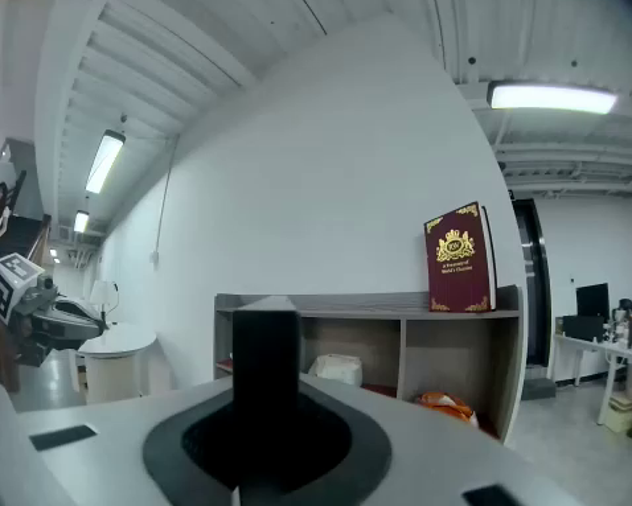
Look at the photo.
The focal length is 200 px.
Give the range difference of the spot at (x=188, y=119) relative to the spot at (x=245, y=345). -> around 55.8 inches
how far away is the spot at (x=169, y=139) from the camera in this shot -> around 63.6 inches
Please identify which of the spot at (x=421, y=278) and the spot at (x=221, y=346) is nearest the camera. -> the spot at (x=421, y=278)
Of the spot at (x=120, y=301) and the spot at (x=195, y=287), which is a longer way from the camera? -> the spot at (x=120, y=301)
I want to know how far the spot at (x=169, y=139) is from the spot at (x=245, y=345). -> around 97.0 inches
